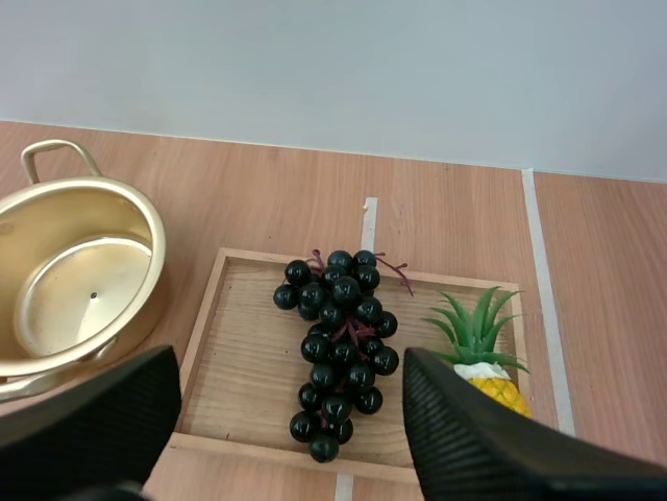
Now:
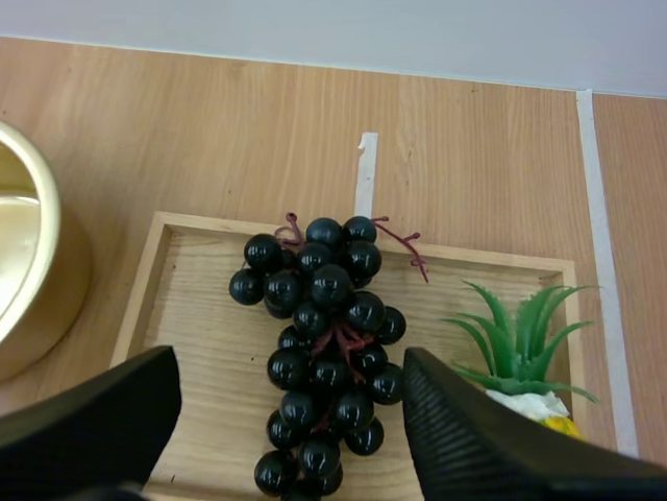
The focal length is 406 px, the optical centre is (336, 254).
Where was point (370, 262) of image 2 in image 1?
[372, 278]
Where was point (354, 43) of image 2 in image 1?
[360, 136]
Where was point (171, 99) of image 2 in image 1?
[228, 173]
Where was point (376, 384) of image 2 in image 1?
[376, 359]
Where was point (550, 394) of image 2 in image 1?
[497, 363]
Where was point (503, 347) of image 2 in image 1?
[464, 333]
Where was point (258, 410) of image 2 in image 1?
[291, 388]
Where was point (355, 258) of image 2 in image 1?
[362, 276]
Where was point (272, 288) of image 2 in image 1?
[305, 294]
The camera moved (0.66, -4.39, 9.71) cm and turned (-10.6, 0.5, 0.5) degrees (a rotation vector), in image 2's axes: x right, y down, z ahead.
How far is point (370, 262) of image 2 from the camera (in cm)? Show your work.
Same point in image 1: (372, 278)
Lens distortion: small
Without the rotation = (372, 278) rotated by (10.6, -0.5, -0.5) degrees = (369, 202)
Shift in y = 202 - 262 = -60 px
Pixels from centre = 202 - 254 = -52 px
Depth = (focal length * move down - pixels from centre * move ahead) / shift = (406 * (-4.39) - (-52) * 9.71) / (-60) = (-1782.34 - (-504.92)) / (-60) = -1277.42 / (-60) = 21.3 cm
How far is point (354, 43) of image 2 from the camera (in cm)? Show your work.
Same point in image 1: (360, 136)
Lens distortion: small
Without the rotation = (360, 136) rotated by (10.6, -0.5, -0.5) degrees = (357, 49)
Shift in y = 49 - 43 = 6 px, too small to triangulate
Estimated depth ≈ 29.6 cm
